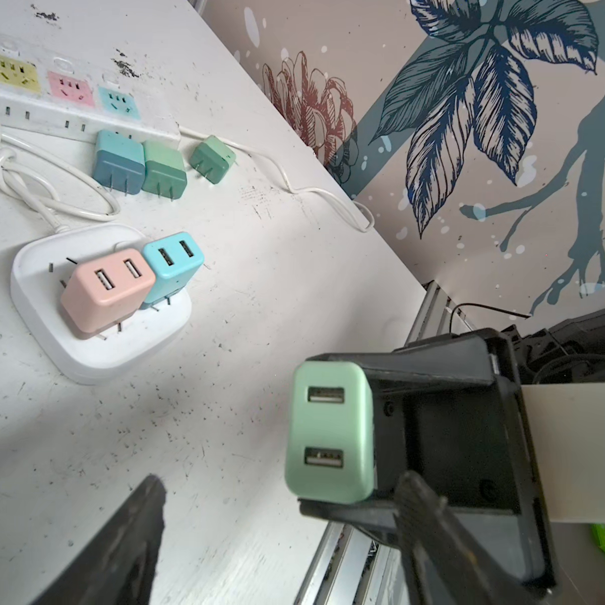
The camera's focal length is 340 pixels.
<question>If a horizontal line swept down the image from its top edge, which would it touch first, the white square socket block at (91,361) or the blue plug at (171,265)?</question>
<answer>The blue plug.</answer>
<question>Which side should I shove the white square socket block at (91,361) from, right or left, so it slides out of the frame across the more distant side edge?</question>
<answer>Left.</answer>
<question>If I add a logo on one half, which half keeps it off the blue plug at (171,265), left or right?</question>
<answer>Right.</answer>
